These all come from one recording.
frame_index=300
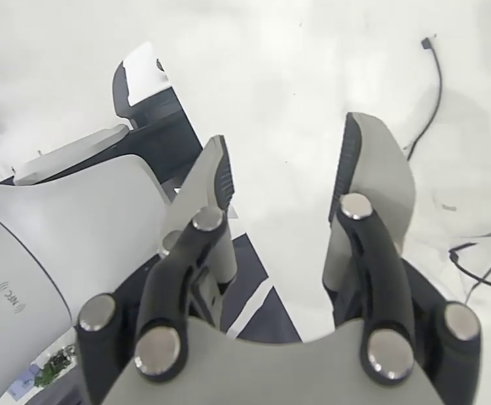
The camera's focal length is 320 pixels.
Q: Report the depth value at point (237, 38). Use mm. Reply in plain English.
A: The camera's distance to point (237, 38) comes out to 202 millimetres.
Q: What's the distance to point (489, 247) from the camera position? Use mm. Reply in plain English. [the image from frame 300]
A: The camera's distance to point (489, 247) comes out to 173 millimetres.
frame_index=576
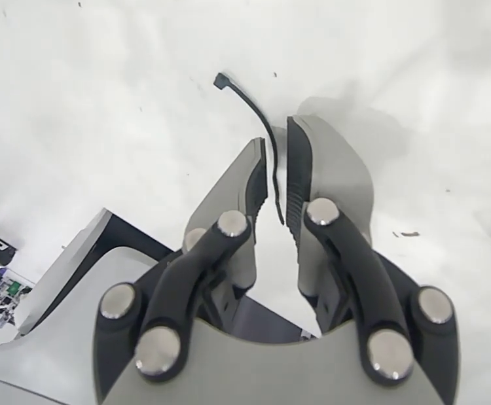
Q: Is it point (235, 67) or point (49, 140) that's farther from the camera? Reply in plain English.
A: Comparing how far point (235, 67) and point (49, 140) are from the camera, the farther is point (49, 140).
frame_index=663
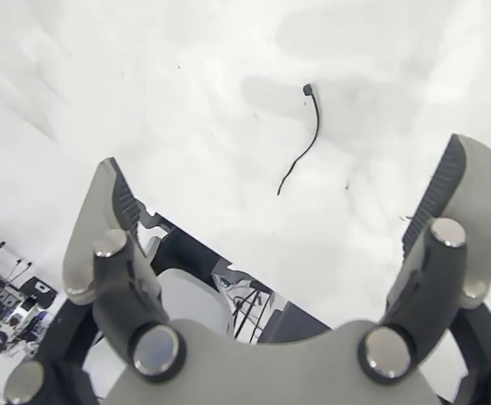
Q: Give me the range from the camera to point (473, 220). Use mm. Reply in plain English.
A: The depth of point (473, 220) is 79 millimetres.
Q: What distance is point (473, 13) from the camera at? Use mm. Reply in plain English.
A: Point (473, 13) sits 96 millimetres from the camera.
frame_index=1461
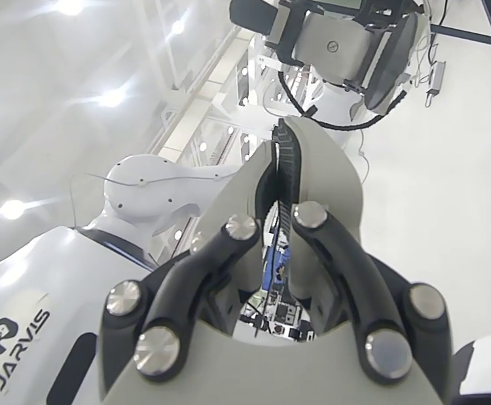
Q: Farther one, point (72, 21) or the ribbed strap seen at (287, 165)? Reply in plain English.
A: From the camera's viewpoint, the farther of point (72, 21) and the ribbed strap seen at (287, 165) is point (72, 21).
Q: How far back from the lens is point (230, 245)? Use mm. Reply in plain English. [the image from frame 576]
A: The estimated depth of point (230, 245) from the camera is 84 millimetres.
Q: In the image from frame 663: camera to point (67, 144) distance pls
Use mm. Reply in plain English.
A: From where the picture was taken, point (67, 144) is about 309 millimetres away.
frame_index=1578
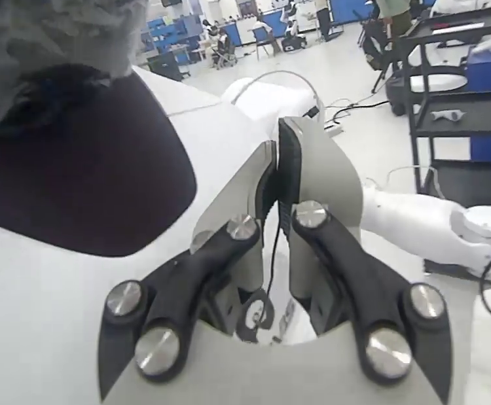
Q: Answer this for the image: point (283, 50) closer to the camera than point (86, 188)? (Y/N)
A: N
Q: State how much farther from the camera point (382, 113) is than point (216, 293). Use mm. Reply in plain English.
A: The front-to-back separation from point (216, 293) back to point (382, 113) is 2951 millimetres.
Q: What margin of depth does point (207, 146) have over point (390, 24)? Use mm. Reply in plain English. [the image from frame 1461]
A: Relative to point (390, 24), point (207, 146) is further back by 5521 millimetres.
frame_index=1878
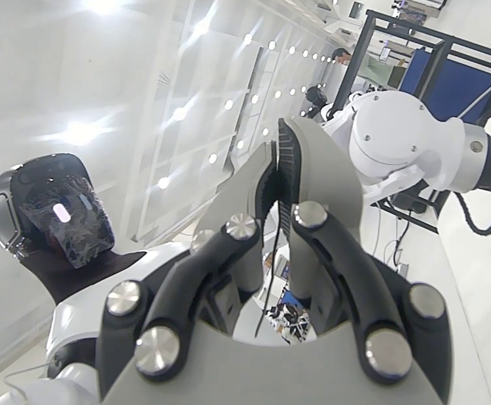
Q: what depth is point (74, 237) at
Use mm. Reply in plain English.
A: By my estimate, point (74, 237) is 609 millimetres from the camera.
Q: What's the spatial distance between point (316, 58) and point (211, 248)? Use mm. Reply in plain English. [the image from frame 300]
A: Straight-line distance, point (316, 58) to point (211, 248): 140 millimetres.
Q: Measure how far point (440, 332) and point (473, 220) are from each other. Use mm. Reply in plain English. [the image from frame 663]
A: The actual distance between point (440, 332) and point (473, 220) is close to 31 millimetres.
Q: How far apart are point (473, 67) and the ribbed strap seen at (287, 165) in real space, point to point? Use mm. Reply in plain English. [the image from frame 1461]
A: In the real scene, point (473, 67) and the ribbed strap seen at (287, 165) are separated by 2096 millimetres, point to point.
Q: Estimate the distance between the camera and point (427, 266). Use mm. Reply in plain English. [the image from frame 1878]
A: The camera's distance to point (427, 266) comes out to 2237 millimetres.
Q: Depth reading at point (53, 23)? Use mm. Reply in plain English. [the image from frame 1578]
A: The z-distance from the camera to point (53, 23) is 117 millimetres.
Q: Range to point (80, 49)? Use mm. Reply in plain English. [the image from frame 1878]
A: The range from the camera to point (80, 49) is 3368 millimetres.
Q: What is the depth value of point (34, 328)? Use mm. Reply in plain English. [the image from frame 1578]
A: The depth of point (34, 328) is 160 millimetres.
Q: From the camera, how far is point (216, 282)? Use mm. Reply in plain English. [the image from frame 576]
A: By my estimate, point (216, 282) is 83 millimetres from the camera.
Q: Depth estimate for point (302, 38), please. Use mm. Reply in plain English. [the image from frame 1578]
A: By my estimate, point (302, 38) is 5083 millimetres from the camera.
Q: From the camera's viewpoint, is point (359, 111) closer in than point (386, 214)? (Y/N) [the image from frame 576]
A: Y
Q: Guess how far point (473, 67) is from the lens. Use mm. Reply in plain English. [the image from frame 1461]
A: Looking through the camera, point (473, 67) is about 1580 millimetres away.
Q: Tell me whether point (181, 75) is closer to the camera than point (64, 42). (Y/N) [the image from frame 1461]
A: N
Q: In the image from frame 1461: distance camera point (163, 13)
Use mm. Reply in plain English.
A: Relative to the camera, point (163, 13) sits at a depth of 4659 millimetres.
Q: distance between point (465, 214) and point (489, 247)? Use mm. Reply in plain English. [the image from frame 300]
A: Taking depth into account, point (465, 214) and point (489, 247) are 23 millimetres apart.
